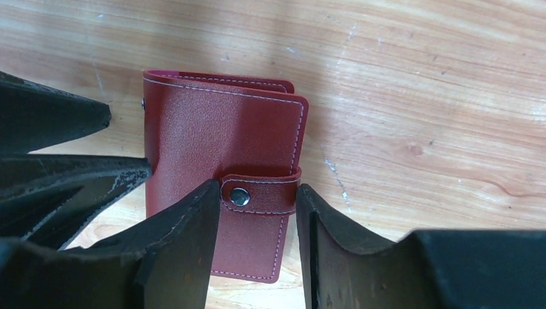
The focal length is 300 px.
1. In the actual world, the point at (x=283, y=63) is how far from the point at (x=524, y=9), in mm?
110
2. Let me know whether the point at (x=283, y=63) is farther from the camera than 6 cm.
yes
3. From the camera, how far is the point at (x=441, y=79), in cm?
14.6
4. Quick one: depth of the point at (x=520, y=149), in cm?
15.5
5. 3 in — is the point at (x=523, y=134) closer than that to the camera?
no
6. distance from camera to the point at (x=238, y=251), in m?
0.160
